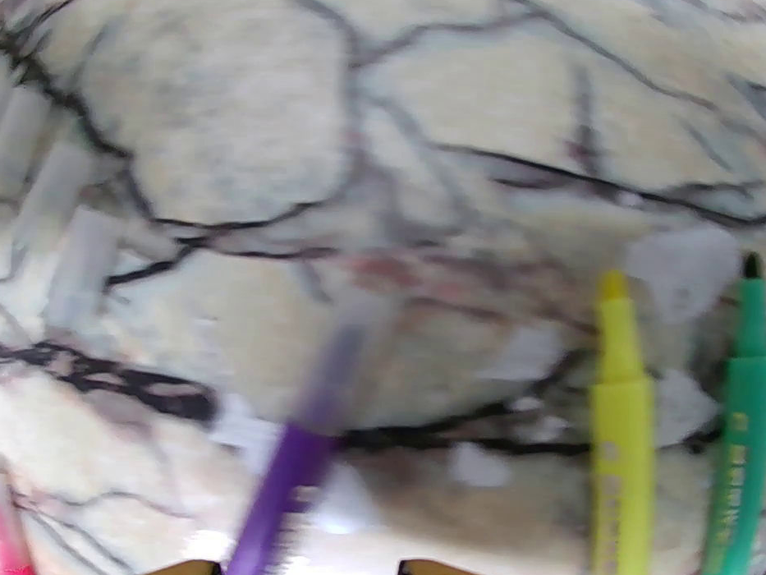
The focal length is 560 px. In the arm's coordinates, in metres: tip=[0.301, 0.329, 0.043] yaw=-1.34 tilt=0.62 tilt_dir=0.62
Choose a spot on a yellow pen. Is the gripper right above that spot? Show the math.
Yellow pen: at (622, 393)
Spot straight below the gripper: (369, 476)
Offset right in the image ≈ 0.062 m
Offset up in the image ≈ 0.021 m
Image right, in the arm's axes = (cos(yaw), sin(yaw)) = (cos(-1.34), sin(-1.34)) = (0.229, -0.973)
Image up, in the arm's axes = (-sin(yaw), cos(yaw)) = (0.973, 0.229)
Move = offset right × image right + offset up × image up = 0.062 × (0.229, -0.973) + 0.021 × (0.973, 0.229) = (0.035, -0.056) m
New position = tip + move = (0.301, 0.329) + (0.035, -0.056) = (0.336, 0.273) m
Distance to move = √(0.035² + (-0.056)²) = 0.066 m
Lined up (within 0.02 m)? 0.066 ≥ 0.02, so no
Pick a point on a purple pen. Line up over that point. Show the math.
Purple pen: at (297, 466)
Spot straight below the gripper: (369, 476)
Offset right in the image ≈ -0.018 m
Offset up in the image ≈ 0.003 m
Image right, in the arm's axes = (cos(yaw), sin(yaw)) = (cos(-1.34), sin(-1.34)) = (0.229, -0.973)
Image up, in the arm's axes = (-sin(yaw), cos(yaw)) = (0.973, 0.229)
Move = offset right × image right + offset up × image up = -0.018 × (0.229, -0.973) + 0.003 × (0.973, 0.229) = (-0.001, 0.018) m
New position = tip + move = (0.301, 0.329) + (-0.001, 0.018) = (0.300, 0.347) m
Distance to move = √((-0.001)² + 0.018²) = 0.018 m
Already lined up (within 0.02 m)? 0.018 < 0.02, so yes
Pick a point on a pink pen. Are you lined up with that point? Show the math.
Pink pen: at (6, 554)
Spot straight below the gripper: (369, 476)
Offset right in the image ≈ -0.126 m
Offset up in the image ≈ -0.046 m
Image right, in the arm's axes = (cos(yaw), sin(yaw)) = (cos(-1.34), sin(-1.34)) = (0.229, -0.973)
Image up, in the arm's axes = (-sin(yaw), cos(yaw)) = (0.973, 0.229)
Move = offset right × image right + offset up × image up = -0.126 × (0.229, -0.973) + (-0.046) × (0.973, 0.229) = (-0.074, 0.112) m
New position = tip + move = (0.301, 0.329) + (-0.074, 0.112) = (0.227, 0.441) m
Distance to move = √((-0.074)² + 0.112²) = 0.134 m
Lined up (within 0.02 m)? 0.134 ≥ 0.02, so no
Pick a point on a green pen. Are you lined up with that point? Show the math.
Green pen: at (754, 367)
Spot straight below the gripper: (369, 476)
Offset right in the image ≈ 0.099 m
Offset up in the image ≈ 0.025 m
Image right, in the arm's axes = (cos(yaw), sin(yaw)) = (cos(-1.34), sin(-1.34)) = (0.229, -0.973)
Image up, in the arm's axes = (-sin(yaw), cos(yaw)) = (0.973, 0.229)
Move = offset right × image right + offset up × image up = 0.099 × (0.229, -0.973) + 0.025 × (0.973, 0.229) = (0.047, -0.091) m
New position = tip + move = (0.301, 0.329) + (0.047, -0.091) = (0.348, 0.238) m
Distance to move = √(0.047² + (-0.091)²) = 0.102 m
Lined up (within 0.02 m)? 0.102 ≥ 0.02, so no
